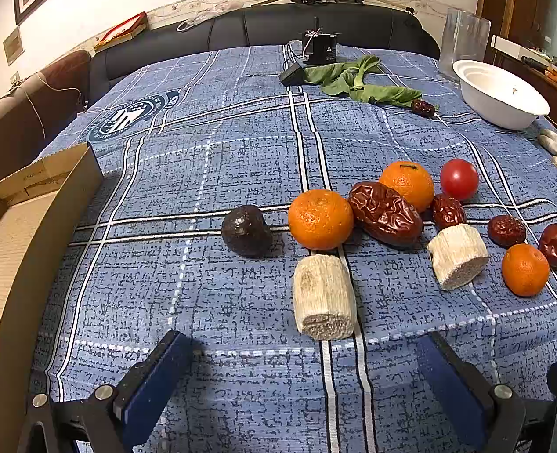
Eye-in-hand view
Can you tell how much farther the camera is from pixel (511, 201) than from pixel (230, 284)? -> Estimated 0.027 metres.
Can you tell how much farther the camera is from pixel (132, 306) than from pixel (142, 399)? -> Estimated 0.060 metres.
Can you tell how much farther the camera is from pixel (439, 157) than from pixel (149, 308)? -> Estimated 0.074 metres.
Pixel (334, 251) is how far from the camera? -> Close to 0.141 metres.
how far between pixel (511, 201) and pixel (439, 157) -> It's about 0.074 metres.
